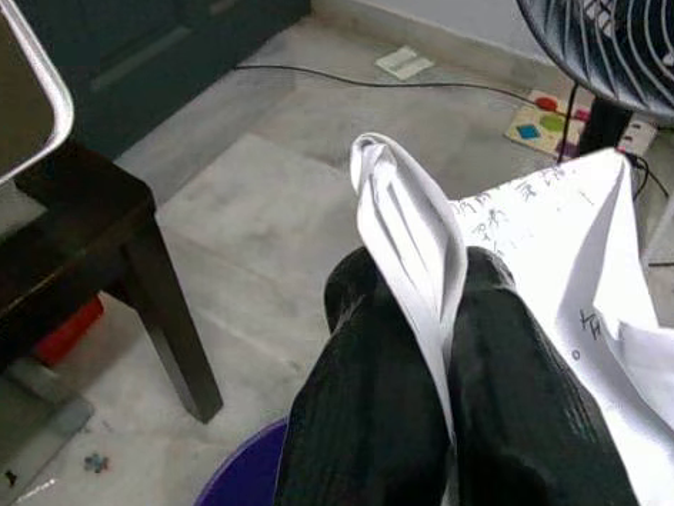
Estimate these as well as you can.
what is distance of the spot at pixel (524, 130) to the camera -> 45.7 in
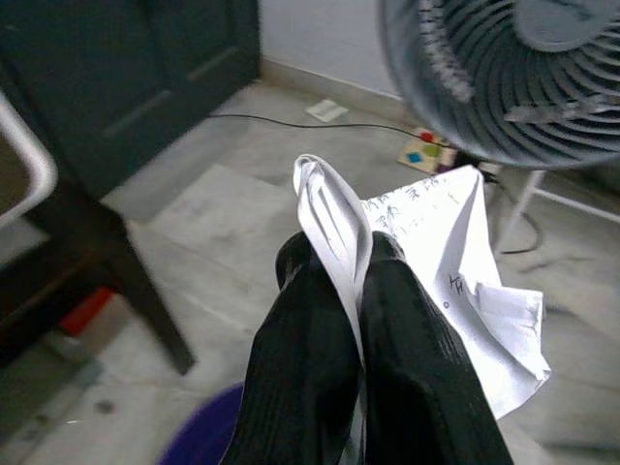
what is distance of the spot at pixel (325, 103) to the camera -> 50.1 in
